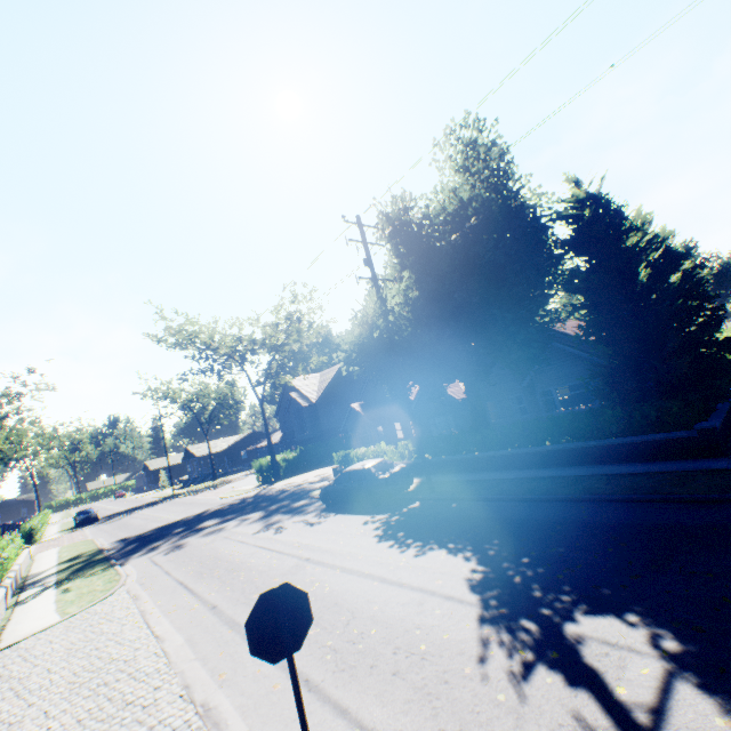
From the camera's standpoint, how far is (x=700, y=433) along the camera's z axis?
10.4m

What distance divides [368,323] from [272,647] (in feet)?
54.9

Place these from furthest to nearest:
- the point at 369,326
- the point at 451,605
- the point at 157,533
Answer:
the point at 157,533 > the point at 369,326 > the point at 451,605

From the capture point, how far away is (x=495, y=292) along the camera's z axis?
14414 mm

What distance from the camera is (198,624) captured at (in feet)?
27.1

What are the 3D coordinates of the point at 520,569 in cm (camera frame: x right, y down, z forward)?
(299, 394, 706)

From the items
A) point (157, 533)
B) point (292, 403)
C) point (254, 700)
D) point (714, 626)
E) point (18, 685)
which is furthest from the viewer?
point (292, 403)

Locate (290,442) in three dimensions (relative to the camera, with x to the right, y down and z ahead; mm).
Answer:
(-10094, 10402, 49312)

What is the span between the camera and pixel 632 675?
4145 mm

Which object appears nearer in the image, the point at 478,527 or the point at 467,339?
the point at 478,527

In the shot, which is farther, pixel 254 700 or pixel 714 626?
pixel 254 700

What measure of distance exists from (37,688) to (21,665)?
2.05 m

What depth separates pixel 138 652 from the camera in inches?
298

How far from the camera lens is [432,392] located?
2033 cm

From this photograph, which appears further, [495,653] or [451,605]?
[451,605]

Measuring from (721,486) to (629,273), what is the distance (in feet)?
26.3

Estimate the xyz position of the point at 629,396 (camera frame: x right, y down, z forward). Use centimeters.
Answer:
(917, 109, 1267)

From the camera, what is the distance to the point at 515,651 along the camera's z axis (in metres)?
4.96

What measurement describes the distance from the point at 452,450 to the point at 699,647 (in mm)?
13197

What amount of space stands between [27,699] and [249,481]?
35.5 meters

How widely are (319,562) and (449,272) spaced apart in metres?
10.6

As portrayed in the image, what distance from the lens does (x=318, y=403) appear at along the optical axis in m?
43.8

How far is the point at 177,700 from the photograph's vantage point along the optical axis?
5.73 m
